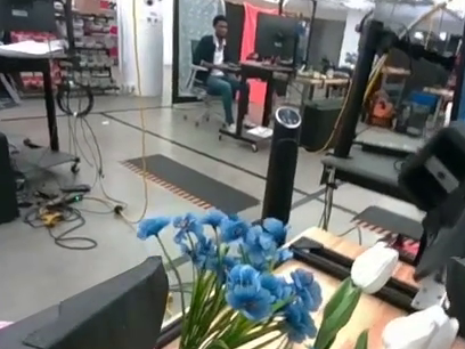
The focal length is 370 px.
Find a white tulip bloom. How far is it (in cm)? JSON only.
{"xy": [418, 334], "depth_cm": 24.4}
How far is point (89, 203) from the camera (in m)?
2.717
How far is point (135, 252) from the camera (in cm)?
227.2
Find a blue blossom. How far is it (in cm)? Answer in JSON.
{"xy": [151, 226], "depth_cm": 35.3}
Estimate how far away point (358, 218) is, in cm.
289.9
